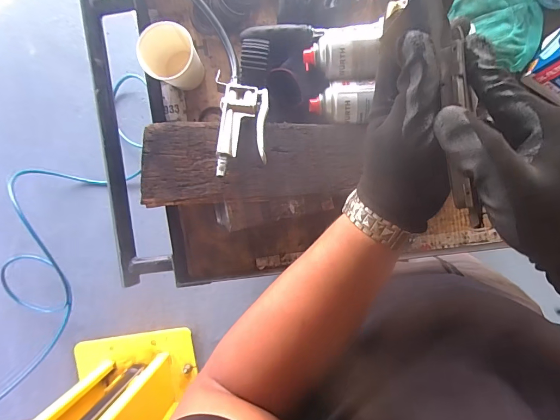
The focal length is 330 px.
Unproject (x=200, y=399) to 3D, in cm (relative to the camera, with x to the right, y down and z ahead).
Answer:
(-6.1, 14.8, 26.4)

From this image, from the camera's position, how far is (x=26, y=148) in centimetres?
140.4

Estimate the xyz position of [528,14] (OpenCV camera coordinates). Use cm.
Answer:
(36.0, -28.4, 44.8)

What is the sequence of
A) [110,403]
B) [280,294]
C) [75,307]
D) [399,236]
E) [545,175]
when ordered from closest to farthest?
[545,175] < [399,236] < [280,294] < [110,403] < [75,307]

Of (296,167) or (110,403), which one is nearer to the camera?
(296,167)

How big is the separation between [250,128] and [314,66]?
12.7 cm

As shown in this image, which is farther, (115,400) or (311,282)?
(115,400)

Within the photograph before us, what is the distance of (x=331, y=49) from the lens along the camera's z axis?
42.0cm

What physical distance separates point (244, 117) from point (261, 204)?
4.89 inches

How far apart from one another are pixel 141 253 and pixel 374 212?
0.417 metres

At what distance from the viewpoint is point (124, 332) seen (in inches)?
57.56

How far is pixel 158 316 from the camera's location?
1.350 meters

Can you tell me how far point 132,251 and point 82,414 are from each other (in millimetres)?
970

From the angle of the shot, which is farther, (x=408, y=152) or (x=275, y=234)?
(x=275, y=234)

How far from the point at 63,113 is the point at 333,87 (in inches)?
54.36

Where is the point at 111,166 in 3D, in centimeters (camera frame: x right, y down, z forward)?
(-24.8, -6.4, 51.3)

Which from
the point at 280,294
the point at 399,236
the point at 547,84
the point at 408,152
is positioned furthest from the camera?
the point at 547,84

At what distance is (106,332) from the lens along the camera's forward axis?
156.0cm

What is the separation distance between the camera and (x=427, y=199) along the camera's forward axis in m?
0.232

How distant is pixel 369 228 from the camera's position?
0.253 m

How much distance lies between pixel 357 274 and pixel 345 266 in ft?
0.039

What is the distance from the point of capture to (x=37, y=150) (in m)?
1.405

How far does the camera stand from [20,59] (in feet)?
4.392
